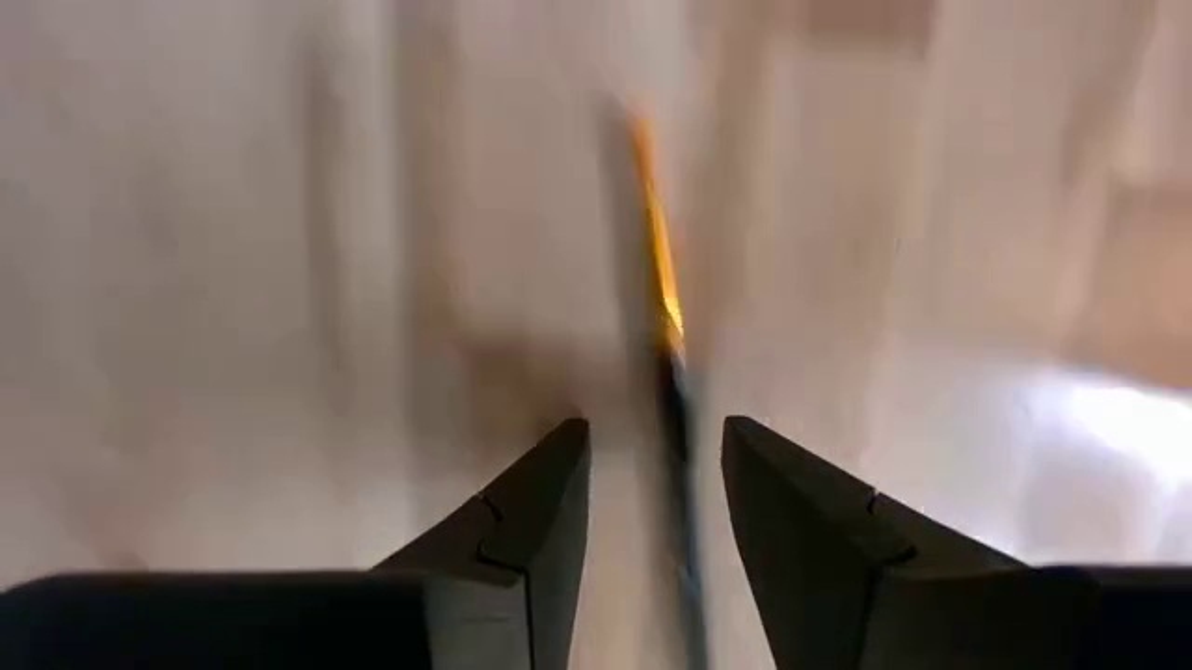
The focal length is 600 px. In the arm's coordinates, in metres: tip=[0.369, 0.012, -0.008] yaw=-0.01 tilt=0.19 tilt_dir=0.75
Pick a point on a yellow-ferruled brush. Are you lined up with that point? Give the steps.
Yellow-ferruled brush: at (667, 335)
Going straight down, the gripper lands at: (663, 432)
Error right in the picture ≈ 0.000 m
Error up in the picture ≈ 0.019 m
Picture right, in the arm's axes = (cos(yaw), sin(yaw)) = (cos(-0.01), sin(-0.01)) = (1.000, -0.010)
Picture up, in the arm's axes = (-sin(yaw), cos(yaw)) = (0.010, 1.000)
Move = error right × picture right + error up × picture up = 0.000 × (1.000, -0.010) + 0.019 × (0.010, 1.000) = (0.000, 0.019) m
Target = tip + move = (0.369, 0.012) + (0.000, 0.019) = (0.369, 0.031) m
Length of the move = √(0.000² + 0.019²) = 0.019 m
Lined up (within 0.02 m)? 0.019 < 0.02, so yes
